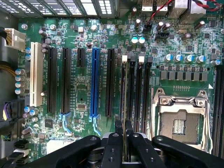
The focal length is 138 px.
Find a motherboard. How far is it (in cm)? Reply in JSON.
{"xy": [76, 105], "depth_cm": 19.4}
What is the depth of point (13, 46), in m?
0.17
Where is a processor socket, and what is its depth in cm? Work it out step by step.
Pixel: (179, 121)
Endpoints: (151, 117), (209, 121)
Size in pixels = √((209 - 151)² + (121 - 117)²) = 58 px
True size ≈ 7.5 cm
Distance = focal length · true size / size in pixels = 138 · 7.5 / 58 = 17.8 cm
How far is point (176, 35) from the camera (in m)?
0.18
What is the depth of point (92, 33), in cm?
18.9
